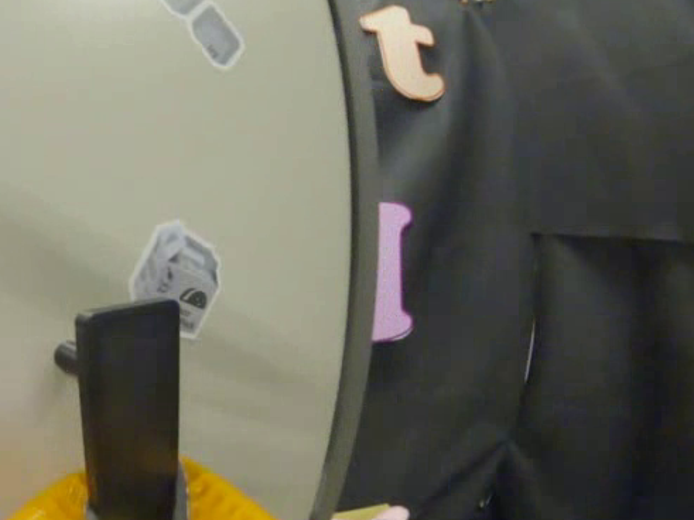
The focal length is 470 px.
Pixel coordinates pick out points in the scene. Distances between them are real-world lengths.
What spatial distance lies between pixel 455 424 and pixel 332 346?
0.92 meters

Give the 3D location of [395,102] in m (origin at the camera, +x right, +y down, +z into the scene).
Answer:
(0.136, -0.383, 0.961)

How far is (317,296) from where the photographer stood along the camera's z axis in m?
0.30

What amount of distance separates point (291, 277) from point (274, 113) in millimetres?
116

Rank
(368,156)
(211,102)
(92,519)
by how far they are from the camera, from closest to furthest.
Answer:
1. (92,519)
2. (211,102)
3. (368,156)

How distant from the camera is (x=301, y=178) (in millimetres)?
280

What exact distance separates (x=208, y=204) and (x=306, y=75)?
0.12 m

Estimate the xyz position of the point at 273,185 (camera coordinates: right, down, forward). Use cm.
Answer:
(-4.3, -5.1, 27.0)

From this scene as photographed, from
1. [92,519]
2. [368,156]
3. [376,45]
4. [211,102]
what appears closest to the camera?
[92,519]

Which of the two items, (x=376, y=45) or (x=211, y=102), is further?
(x=376, y=45)

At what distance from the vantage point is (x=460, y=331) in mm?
1048

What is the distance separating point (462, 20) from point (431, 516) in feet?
4.93

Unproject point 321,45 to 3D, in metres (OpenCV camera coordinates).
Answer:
(-0.002, -0.163, 0.282)

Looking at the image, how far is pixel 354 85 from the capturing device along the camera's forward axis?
11.57 inches

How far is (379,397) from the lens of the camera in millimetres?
992

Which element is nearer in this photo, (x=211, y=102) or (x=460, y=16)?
(x=211, y=102)

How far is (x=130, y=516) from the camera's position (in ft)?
0.32

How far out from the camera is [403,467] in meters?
1.05

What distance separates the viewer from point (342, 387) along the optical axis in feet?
1.04

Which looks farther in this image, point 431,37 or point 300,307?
point 431,37

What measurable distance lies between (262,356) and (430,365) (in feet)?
2.68

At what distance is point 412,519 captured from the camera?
1.10 meters

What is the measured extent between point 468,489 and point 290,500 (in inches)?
41.58
